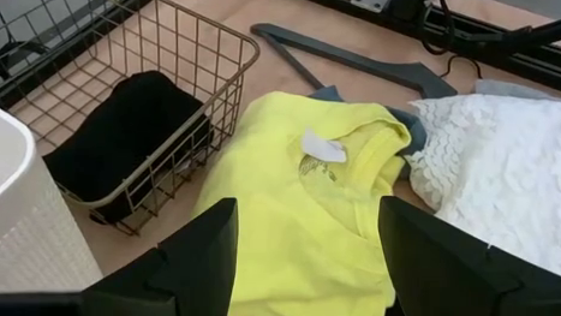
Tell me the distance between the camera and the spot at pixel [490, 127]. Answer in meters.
0.396
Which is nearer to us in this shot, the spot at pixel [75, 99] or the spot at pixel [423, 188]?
spot at pixel [423, 188]
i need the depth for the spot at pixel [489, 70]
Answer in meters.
0.570
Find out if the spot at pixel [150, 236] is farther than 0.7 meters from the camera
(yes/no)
No
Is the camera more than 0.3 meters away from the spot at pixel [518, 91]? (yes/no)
Yes
